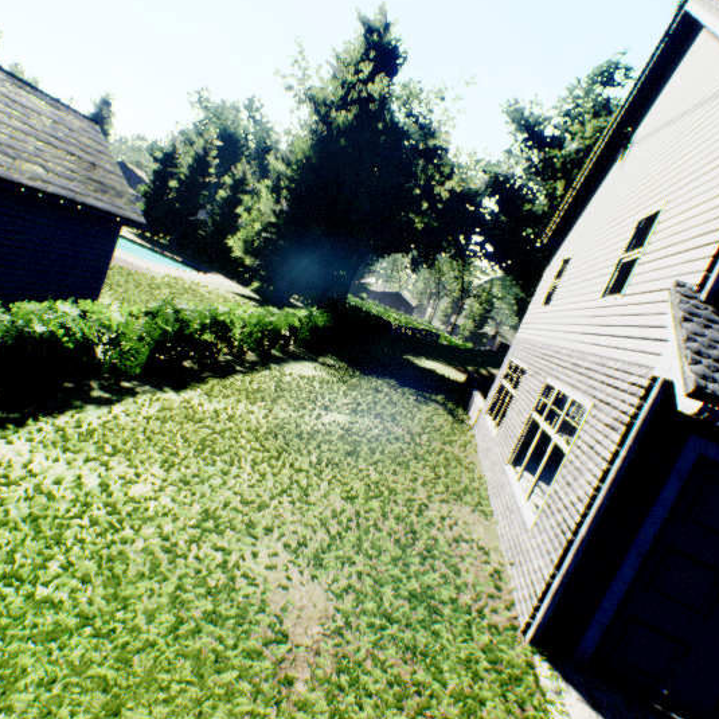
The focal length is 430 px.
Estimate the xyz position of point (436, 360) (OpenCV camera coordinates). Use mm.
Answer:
(6180, 12, 35798)

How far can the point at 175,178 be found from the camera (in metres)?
49.3

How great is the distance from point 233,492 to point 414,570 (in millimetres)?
2772

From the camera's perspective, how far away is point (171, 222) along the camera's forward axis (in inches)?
1841

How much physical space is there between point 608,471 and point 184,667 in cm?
475

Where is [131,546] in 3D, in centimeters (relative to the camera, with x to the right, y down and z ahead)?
(-259, 209, 484)

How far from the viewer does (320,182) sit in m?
32.3

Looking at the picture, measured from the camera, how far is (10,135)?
29.2ft

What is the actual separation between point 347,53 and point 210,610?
123 feet

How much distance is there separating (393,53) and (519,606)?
37.9 m

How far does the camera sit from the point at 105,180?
1151 centimetres

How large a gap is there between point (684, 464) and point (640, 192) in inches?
216

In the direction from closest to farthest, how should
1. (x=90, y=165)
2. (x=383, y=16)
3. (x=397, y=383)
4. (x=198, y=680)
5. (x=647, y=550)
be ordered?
(x=198, y=680) → (x=647, y=550) → (x=90, y=165) → (x=397, y=383) → (x=383, y=16)

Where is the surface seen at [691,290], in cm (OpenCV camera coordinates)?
(358, -76, 483)

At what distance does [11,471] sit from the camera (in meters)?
5.33

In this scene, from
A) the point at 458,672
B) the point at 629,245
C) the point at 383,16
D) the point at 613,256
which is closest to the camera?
the point at 458,672

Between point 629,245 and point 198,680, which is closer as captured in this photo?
point 198,680

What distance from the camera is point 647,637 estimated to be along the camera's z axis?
5315 millimetres

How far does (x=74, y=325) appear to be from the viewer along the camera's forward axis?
7931 millimetres

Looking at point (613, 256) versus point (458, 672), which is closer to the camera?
point (458, 672)

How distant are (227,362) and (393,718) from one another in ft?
39.3

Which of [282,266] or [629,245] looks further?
[282,266]

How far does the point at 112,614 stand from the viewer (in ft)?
12.8
